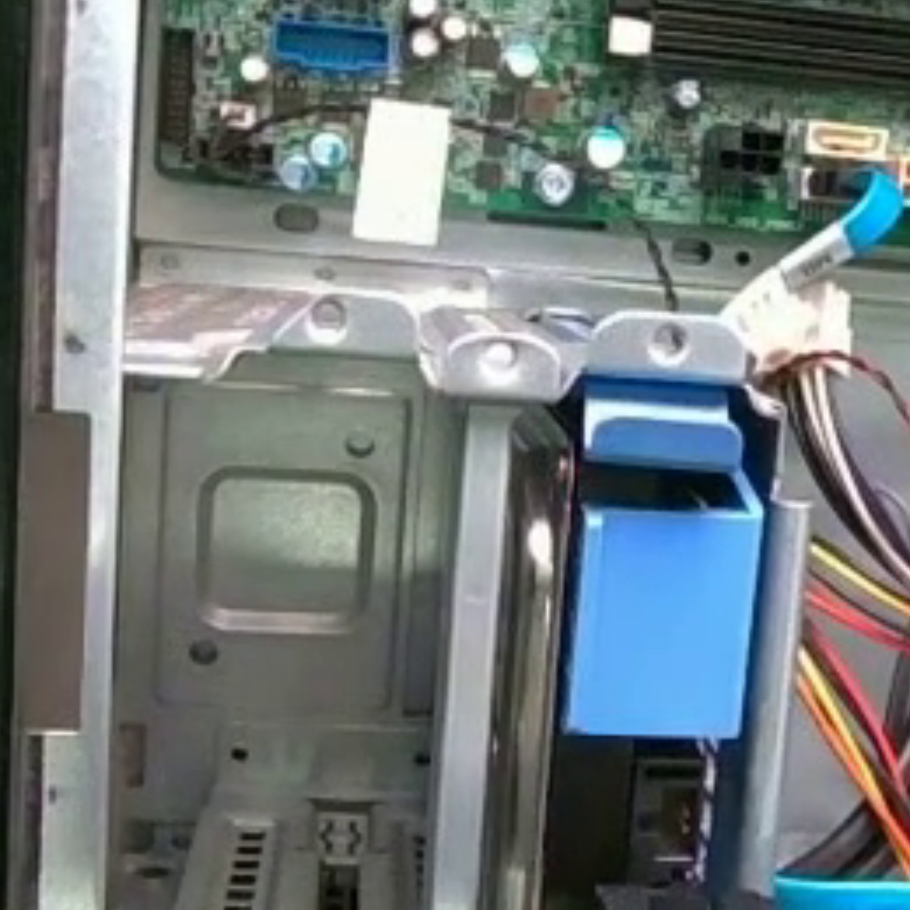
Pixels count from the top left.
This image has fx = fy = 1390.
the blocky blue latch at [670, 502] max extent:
4.1 cm
